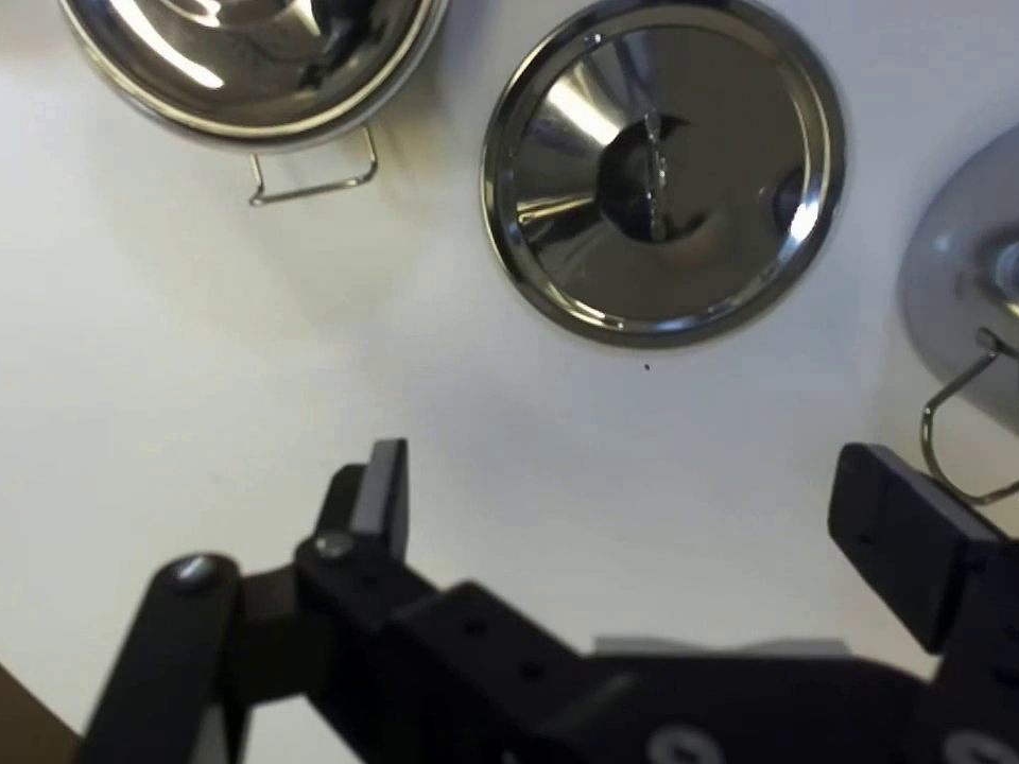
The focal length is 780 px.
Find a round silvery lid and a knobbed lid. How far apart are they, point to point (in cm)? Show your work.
Round silvery lid: pixel (666, 139), depth ~ 21.6 cm
Knobbed lid: pixel (264, 72), depth ~ 19.2 cm
Offset in the image plane ~ 10.5 cm
Depth offset = 21.6 - 19.2 = 2.4 cm
Total distance = sqrt(offset in the image plane**2 + depth offset**2) = sqrt(10.5**2 + 2.4**2) = 10.8 cm
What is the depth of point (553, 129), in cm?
21.9
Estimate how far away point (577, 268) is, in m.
0.229
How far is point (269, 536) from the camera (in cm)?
27.8
